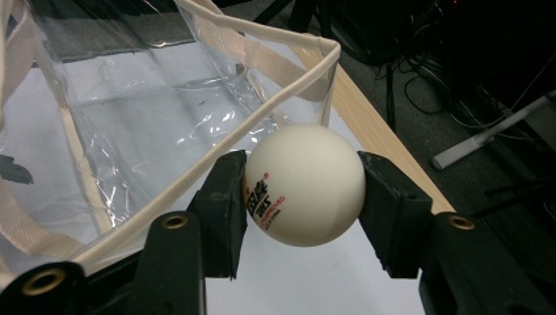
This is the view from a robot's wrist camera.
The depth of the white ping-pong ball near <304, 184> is 80 millimetres.
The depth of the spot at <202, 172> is 154 millimetres.
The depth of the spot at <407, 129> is 1405 millimetres.
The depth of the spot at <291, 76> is 257 millimetres.
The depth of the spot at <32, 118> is 320 millimetres.
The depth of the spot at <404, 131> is 1394 millimetres.
